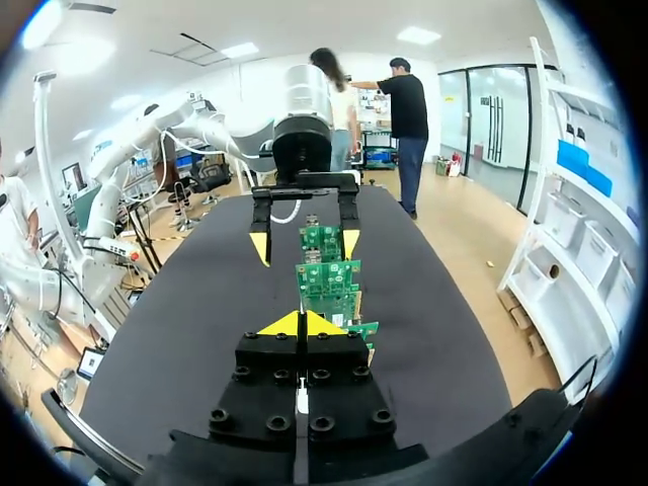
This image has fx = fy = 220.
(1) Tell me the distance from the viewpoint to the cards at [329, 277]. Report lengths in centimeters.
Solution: 21.4
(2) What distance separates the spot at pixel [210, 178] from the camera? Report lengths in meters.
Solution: 2.203
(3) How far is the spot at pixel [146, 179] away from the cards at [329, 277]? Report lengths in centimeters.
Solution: 371.6
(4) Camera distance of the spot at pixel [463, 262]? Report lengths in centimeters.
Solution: 138.1
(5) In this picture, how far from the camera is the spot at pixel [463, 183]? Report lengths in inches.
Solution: 112.3
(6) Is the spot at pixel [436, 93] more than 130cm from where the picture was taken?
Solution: Yes
